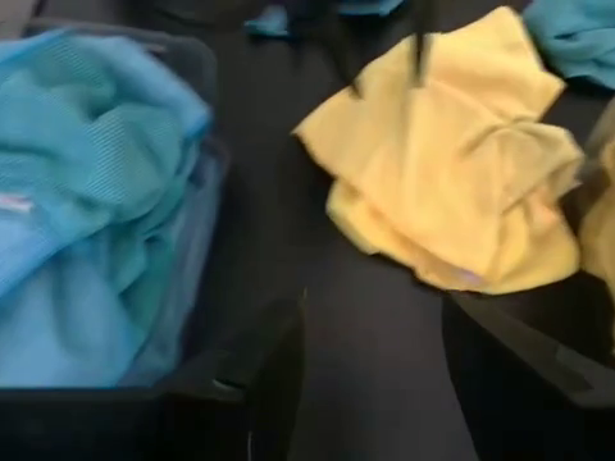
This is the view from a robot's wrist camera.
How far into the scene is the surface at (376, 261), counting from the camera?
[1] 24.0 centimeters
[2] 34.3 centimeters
2
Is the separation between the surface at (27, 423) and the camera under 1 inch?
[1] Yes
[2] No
2
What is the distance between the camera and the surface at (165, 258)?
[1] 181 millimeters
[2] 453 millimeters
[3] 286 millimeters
3
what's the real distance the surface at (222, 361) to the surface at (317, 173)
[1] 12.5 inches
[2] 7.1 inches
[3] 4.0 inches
1
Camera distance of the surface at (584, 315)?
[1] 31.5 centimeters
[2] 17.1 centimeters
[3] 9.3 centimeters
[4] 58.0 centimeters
1
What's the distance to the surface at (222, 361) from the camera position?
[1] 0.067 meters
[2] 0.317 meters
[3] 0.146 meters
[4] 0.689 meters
1
